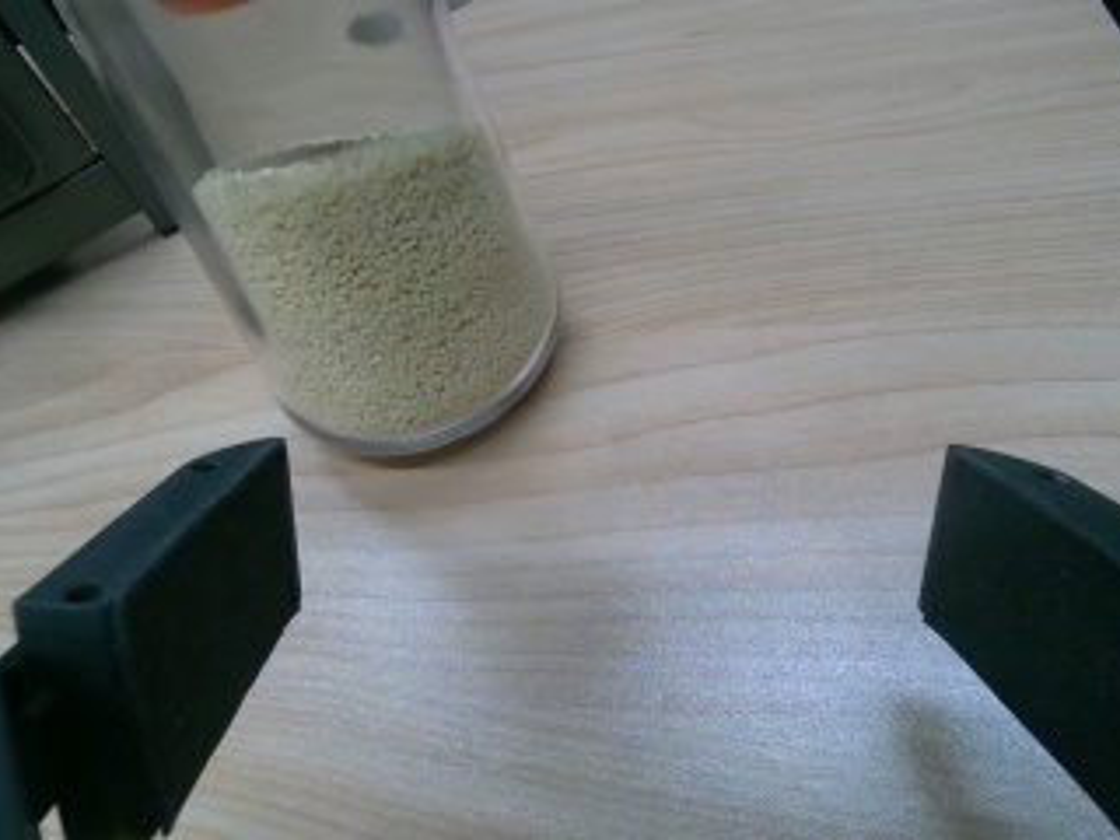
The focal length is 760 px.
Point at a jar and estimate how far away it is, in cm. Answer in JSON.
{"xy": [299, 103], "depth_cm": 11.8}
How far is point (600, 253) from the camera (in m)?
0.20
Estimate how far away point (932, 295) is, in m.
0.17
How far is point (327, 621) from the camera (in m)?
0.15
